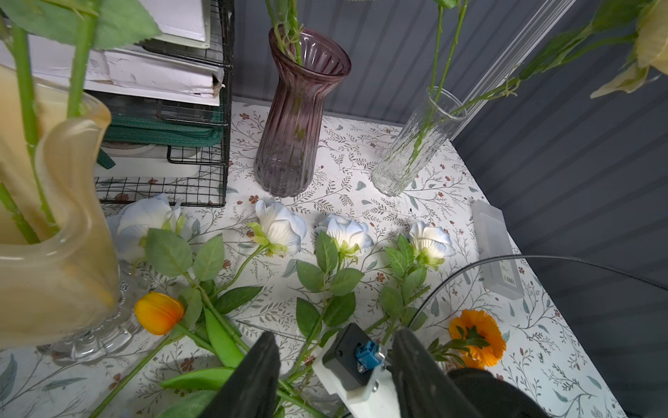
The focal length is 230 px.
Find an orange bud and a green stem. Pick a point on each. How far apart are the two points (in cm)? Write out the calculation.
Orange bud: at (158, 311), depth ≈ 23.9 cm
Green stem: at (168, 340), depth ≈ 25.5 cm
Difference across the image ≈ 3.7 cm
Depth difference = 25.5 − 23.9 = 1.6 cm
Straight-line distance = √(difference across the image² + depth difference²) = √(3.7² + 1.6²) = 4.0 cm
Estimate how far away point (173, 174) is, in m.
0.33
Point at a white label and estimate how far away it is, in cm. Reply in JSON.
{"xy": [506, 266], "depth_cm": 47.4}
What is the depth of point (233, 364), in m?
0.25
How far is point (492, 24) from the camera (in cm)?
54.0
